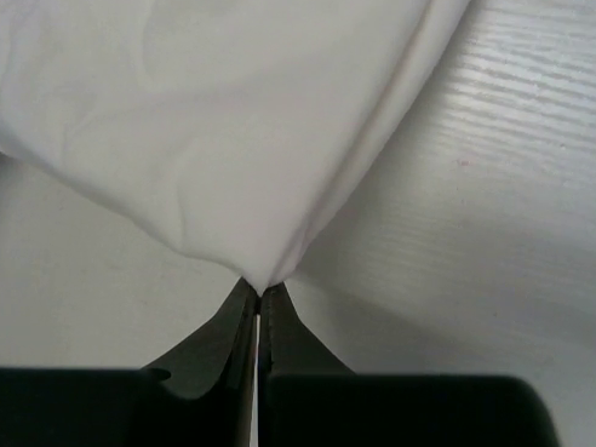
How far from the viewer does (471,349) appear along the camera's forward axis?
0.587ft

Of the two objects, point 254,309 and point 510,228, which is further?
point 510,228

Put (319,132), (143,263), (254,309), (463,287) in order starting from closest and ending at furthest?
(254,309)
(319,132)
(463,287)
(143,263)

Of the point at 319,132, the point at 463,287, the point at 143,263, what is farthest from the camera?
the point at 143,263

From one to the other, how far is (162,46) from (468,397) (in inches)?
6.58

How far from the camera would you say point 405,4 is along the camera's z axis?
15.8 cm

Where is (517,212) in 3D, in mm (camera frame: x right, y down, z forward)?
(77, -4, 169)

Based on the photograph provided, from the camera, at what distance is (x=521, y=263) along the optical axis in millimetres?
170

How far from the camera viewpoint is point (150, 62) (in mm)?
169

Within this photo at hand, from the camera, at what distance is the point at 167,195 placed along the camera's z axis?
0.157 m

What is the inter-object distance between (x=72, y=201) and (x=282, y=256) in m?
0.149

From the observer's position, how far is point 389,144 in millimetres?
182

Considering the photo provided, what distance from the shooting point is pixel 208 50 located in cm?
16.7

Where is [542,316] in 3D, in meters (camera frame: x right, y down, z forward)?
(0.087, 0.033, 0.169)

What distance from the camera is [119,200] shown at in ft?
0.533

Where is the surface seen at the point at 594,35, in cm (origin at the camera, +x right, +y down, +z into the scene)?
(9.5, -6.0, 15.6)

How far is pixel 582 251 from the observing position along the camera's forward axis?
0.163 metres

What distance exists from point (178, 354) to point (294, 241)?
0.068m

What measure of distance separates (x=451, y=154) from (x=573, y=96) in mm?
42

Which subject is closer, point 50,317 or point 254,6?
point 254,6

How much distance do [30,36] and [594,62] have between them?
0.198 meters

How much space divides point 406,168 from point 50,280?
19.6 centimetres
